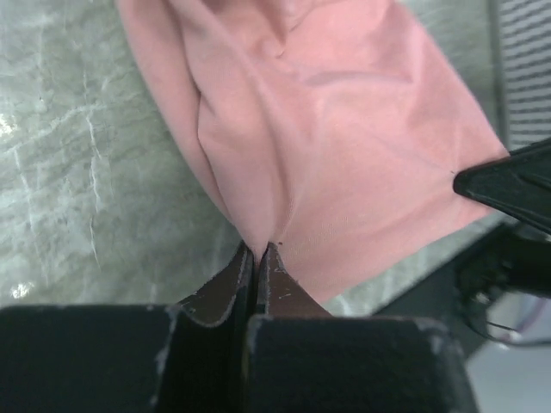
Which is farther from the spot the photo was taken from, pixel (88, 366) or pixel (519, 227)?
Pixel (519, 227)

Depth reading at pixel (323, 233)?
16.5 centimetres

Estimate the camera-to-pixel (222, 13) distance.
17.9 centimetres

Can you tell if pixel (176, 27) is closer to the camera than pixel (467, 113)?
Yep

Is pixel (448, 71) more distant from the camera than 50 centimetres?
Nope

